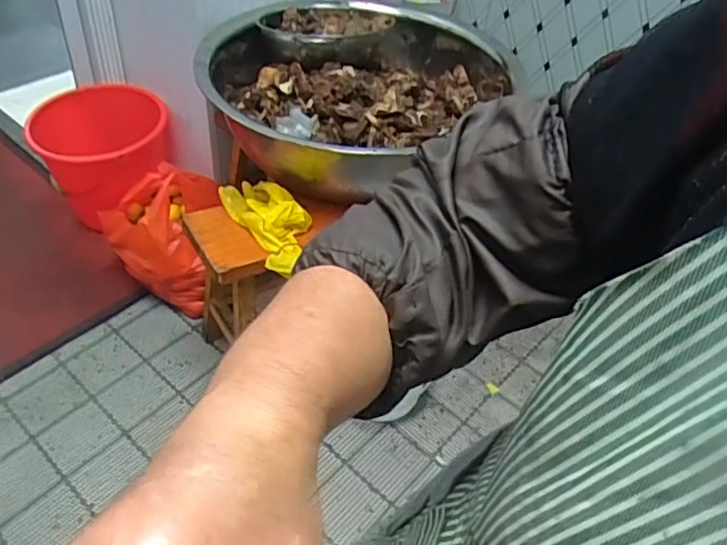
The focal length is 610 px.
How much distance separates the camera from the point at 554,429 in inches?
9.66

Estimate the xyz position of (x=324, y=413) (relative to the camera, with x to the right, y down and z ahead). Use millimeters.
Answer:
(-14, 51, 224)

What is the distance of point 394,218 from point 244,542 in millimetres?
173

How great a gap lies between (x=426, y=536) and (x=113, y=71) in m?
2.208

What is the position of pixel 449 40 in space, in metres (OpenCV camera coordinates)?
(0.238, -0.639, 1.693)

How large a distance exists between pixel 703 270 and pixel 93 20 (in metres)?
2.233

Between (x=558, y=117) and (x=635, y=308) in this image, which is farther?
(x=558, y=117)

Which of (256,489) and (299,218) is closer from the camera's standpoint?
(256,489)

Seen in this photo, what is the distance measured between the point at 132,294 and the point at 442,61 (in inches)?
44.31

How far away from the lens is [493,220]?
296 millimetres

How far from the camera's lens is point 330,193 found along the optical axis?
133.8cm

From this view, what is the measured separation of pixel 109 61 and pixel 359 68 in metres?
1.141

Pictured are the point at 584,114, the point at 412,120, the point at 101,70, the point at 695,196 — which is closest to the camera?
the point at 695,196

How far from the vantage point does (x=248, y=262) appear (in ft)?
4.035

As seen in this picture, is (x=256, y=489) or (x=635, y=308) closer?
(x=256, y=489)

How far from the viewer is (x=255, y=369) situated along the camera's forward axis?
0.219 m

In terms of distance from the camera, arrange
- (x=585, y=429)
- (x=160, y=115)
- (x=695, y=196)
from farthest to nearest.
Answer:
(x=160, y=115), (x=585, y=429), (x=695, y=196)

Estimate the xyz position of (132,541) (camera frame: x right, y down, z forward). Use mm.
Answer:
(-57, 66, 152)

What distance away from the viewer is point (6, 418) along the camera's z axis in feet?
4.831

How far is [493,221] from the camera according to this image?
296mm

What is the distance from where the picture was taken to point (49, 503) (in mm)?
1305

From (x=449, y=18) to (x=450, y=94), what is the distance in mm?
303

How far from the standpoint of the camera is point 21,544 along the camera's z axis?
1.249 metres
